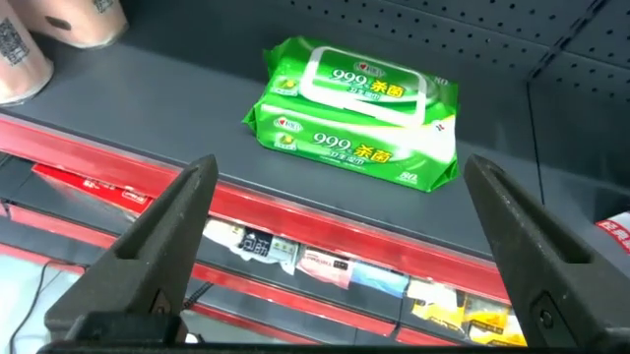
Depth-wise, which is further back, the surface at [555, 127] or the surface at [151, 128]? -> The surface at [555, 127].
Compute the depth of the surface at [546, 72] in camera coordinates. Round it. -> 45 cm.
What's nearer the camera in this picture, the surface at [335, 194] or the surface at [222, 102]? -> The surface at [335, 194].
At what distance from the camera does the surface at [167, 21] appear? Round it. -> 43 cm.
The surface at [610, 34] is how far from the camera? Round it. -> 40 cm.
